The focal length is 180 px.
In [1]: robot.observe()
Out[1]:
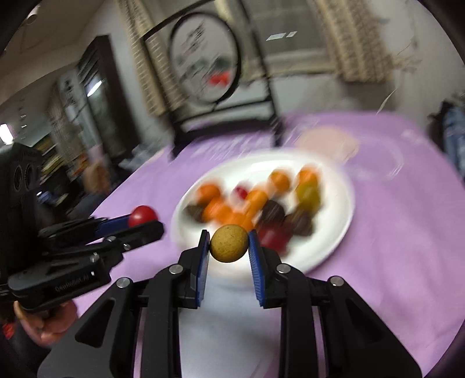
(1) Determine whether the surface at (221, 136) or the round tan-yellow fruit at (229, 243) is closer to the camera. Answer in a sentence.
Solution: Measured from the camera, the closer of the surface at (221, 136) and the round tan-yellow fruit at (229, 243) is the round tan-yellow fruit at (229, 243).
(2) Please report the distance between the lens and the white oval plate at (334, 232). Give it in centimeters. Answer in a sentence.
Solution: The image puts the white oval plate at (334, 232) at a depth of 17 centimeters.
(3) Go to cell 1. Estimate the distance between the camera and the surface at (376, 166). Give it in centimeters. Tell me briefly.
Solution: The scene depth at the surface at (376, 166) is 24 centimeters.
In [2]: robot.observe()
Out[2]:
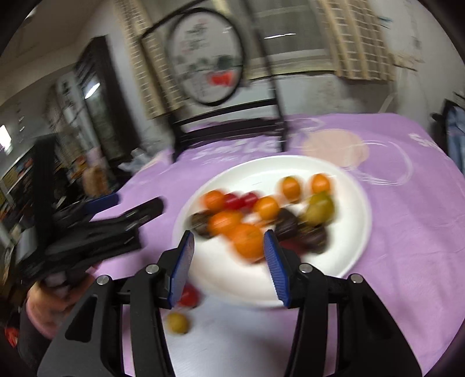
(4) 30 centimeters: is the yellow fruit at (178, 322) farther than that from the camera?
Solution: no
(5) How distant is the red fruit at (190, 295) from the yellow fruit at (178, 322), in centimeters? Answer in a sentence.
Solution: The yellow fruit at (178, 322) and the red fruit at (190, 295) are 4 centimeters apart.
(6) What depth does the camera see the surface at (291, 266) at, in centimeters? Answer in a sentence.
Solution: By my estimate, the surface at (291, 266) is 8 centimeters from the camera.
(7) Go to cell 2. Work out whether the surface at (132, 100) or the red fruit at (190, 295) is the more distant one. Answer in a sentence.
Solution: Of the surface at (132, 100) and the red fruit at (190, 295), the camera is farther from the surface at (132, 100).
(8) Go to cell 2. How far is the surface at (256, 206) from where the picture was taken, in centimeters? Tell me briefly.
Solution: The scene depth at the surface at (256, 206) is 22 centimeters.
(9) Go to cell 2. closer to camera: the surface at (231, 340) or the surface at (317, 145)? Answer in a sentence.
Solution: Between the surface at (231, 340) and the surface at (317, 145), the one that comes first in depth is the surface at (231, 340).
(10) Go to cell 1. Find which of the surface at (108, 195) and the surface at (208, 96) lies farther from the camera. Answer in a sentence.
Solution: Comparing how far the surface at (108, 195) and the surface at (208, 96) are from the camera, the farther is the surface at (108, 195).
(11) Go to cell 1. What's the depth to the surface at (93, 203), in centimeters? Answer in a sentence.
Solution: The image puts the surface at (93, 203) at a depth of 144 centimeters.
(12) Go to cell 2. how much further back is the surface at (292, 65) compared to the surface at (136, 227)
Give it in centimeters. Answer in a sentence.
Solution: Measured from the camera, the surface at (292, 65) sits behind the surface at (136, 227) by 65 centimeters.
